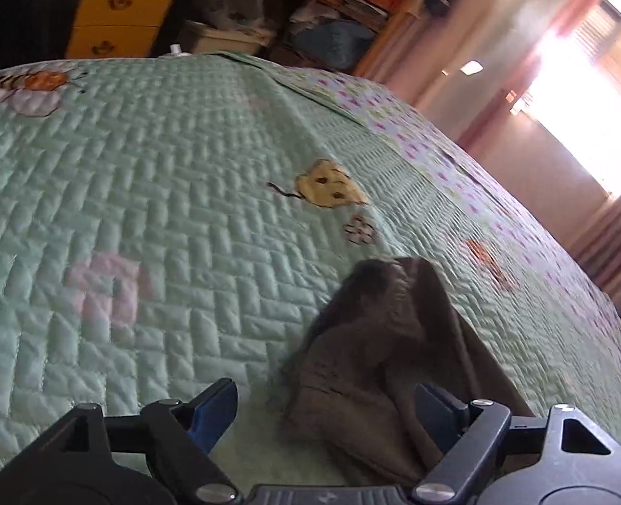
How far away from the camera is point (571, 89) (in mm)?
1719

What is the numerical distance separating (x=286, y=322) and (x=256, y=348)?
3.2cm

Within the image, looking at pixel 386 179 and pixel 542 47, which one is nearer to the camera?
pixel 386 179

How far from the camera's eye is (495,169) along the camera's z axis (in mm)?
2048

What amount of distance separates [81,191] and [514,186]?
234.2cm

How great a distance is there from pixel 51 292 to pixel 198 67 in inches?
16.57

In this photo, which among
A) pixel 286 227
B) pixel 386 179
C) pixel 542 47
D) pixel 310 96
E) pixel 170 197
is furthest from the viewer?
pixel 542 47

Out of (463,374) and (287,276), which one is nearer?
(463,374)

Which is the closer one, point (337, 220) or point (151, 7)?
point (337, 220)

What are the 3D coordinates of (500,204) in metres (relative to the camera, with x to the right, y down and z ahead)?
(0.562, -0.156, 1.009)

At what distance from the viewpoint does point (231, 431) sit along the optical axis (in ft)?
0.529

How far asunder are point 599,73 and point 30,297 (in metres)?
2.677

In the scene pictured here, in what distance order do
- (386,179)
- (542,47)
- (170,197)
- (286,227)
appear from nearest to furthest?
(170,197), (286,227), (386,179), (542,47)

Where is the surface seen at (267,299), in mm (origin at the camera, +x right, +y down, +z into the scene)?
(-28, 30, 238)

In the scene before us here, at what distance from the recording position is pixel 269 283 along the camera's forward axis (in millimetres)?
249

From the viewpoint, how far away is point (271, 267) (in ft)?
0.863

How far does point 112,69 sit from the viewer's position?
1.146 feet

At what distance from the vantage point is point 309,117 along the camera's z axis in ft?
1.834

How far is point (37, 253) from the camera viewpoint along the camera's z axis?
0.167 m

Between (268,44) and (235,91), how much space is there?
1.665 metres

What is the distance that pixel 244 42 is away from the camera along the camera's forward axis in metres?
1.712

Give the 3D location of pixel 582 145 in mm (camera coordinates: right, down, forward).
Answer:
(1678, -729, 1820)

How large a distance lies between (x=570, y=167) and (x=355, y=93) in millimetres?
1756
